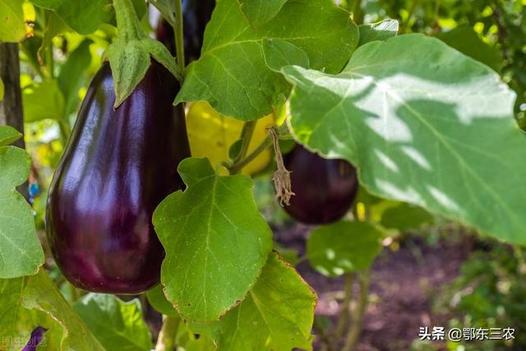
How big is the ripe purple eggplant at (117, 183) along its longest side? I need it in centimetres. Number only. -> 16.1
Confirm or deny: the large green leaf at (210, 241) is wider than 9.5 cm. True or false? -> false
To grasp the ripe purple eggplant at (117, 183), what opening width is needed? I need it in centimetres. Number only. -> 8.4
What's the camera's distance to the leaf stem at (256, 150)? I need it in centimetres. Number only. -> 67.1
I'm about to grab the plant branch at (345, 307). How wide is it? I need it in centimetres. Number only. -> 1.1
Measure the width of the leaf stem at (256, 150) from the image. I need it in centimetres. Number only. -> 0.6
